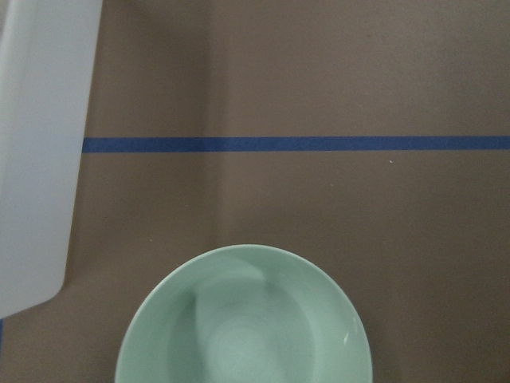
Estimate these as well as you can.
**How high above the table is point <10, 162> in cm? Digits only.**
5.4

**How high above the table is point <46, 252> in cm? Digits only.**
1.6

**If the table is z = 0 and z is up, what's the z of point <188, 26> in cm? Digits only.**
0.0

